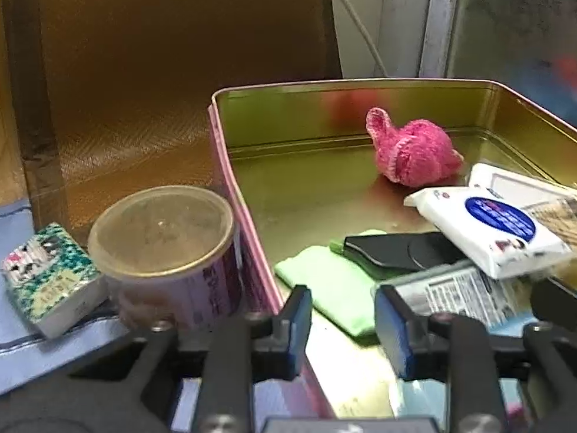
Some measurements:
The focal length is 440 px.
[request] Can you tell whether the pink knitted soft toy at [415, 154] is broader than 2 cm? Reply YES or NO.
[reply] YES.
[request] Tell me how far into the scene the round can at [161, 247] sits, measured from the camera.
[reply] 216 mm.
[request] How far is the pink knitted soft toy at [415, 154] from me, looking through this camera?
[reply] 349 mm.
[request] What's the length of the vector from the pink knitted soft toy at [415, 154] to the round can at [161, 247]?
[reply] 211 mm.
